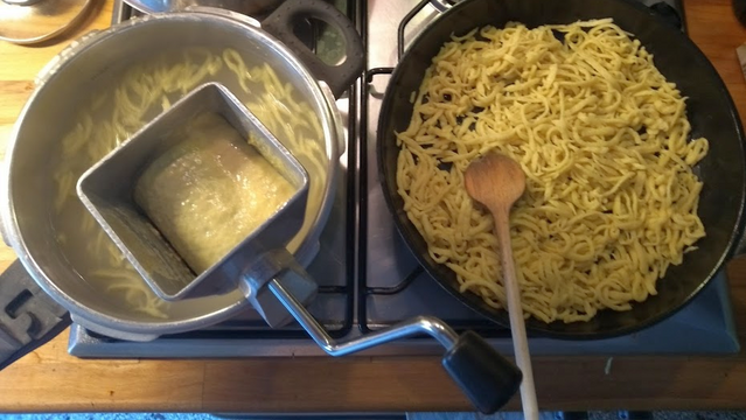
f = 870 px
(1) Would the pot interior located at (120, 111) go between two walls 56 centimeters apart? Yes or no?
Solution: Yes.
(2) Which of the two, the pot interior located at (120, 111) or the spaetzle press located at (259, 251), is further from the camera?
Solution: The pot interior.
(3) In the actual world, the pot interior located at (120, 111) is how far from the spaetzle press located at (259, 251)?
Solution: 20.3 centimeters.
